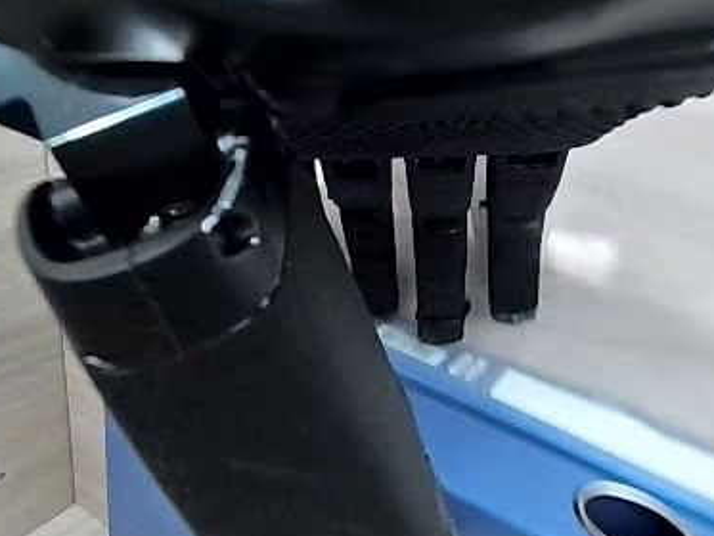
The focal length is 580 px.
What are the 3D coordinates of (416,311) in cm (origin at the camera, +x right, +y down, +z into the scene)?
(1.7, 1.3, 17.1)

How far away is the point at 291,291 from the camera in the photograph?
67mm

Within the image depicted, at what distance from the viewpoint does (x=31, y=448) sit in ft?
1.154

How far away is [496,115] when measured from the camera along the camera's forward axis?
0.066 m

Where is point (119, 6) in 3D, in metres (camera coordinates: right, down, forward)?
(-0.021, -0.023, 0.053)

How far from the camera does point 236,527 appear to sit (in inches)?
3.04

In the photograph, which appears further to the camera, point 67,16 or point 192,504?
point 192,504

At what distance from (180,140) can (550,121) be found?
0.041m

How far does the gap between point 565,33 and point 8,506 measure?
1.339ft

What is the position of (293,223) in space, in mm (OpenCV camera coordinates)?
(-7, -5, 68)

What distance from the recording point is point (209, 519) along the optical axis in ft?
0.250

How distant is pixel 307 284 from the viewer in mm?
69

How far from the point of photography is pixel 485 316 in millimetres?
201

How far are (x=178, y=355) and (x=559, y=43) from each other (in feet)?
0.162

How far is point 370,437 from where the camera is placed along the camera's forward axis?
0.078m

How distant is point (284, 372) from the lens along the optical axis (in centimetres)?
6.8

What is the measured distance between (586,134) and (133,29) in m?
0.052

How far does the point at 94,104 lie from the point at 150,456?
0.042 metres
